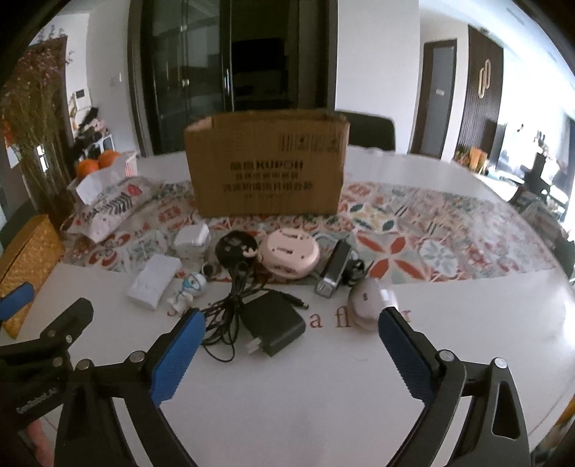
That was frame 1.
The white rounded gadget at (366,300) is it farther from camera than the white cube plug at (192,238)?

no

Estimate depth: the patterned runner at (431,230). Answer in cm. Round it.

34 cm

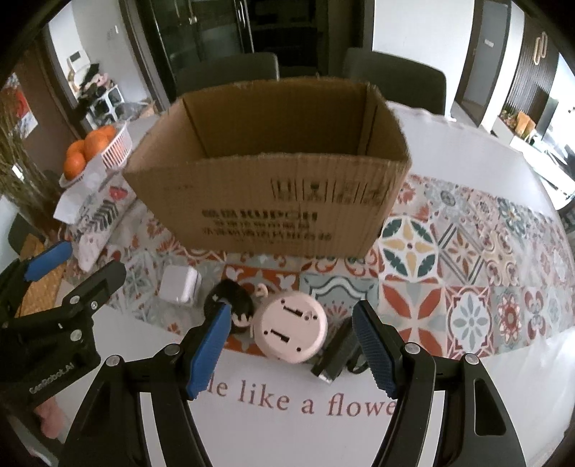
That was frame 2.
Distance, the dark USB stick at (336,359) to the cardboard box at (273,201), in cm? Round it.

15 cm

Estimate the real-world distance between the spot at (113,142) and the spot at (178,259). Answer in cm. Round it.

38 cm

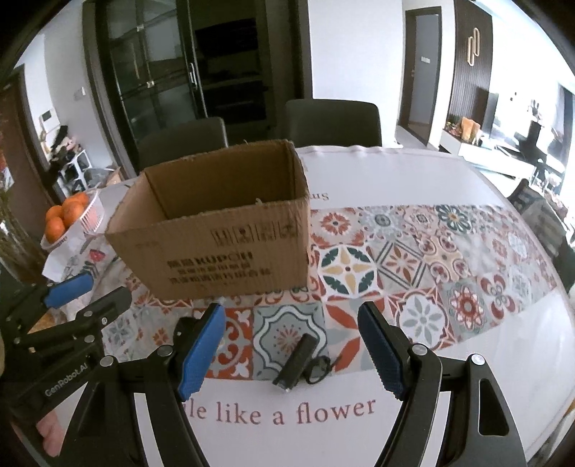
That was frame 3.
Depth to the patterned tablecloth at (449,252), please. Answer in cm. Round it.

32 cm

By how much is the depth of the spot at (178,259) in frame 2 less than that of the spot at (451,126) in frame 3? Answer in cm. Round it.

147 cm

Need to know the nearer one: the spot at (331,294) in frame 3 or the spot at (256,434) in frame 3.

the spot at (256,434) in frame 3

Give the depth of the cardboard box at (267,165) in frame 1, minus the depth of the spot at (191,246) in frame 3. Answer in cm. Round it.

8 cm

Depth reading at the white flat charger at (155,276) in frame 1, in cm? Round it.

24 cm

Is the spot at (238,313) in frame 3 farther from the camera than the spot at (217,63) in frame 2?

no

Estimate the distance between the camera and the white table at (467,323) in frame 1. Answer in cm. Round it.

20 cm

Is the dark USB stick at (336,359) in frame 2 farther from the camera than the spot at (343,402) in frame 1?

yes

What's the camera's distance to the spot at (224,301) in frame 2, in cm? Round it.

21 cm

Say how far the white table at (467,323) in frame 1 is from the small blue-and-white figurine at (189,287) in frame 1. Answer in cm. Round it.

33 cm

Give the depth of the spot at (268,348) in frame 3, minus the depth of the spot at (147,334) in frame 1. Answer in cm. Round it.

6 cm

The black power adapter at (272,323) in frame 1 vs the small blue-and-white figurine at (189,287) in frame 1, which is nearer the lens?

the black power adapter

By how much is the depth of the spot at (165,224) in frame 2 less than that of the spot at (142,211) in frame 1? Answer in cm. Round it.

17 cm

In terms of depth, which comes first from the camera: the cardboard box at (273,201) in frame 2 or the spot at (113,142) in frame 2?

the cardboard box at (273,201) in frame 2

